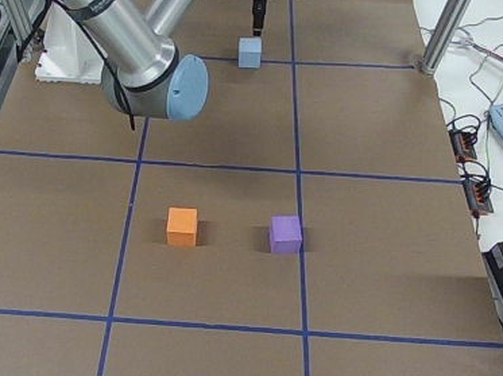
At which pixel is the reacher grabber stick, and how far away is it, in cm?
(463, 37), 167.8 cm
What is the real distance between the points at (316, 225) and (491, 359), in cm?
42.7
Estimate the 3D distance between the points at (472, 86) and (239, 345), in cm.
113.2
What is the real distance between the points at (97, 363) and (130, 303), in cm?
13.0
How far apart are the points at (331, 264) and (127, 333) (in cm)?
45.7
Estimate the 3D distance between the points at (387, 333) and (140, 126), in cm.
76.9
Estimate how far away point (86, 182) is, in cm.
121.2
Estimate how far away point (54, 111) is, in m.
1.348
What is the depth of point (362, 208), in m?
1.173
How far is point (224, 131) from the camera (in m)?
1.305
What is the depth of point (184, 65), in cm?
84.5
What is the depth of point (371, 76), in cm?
142.8
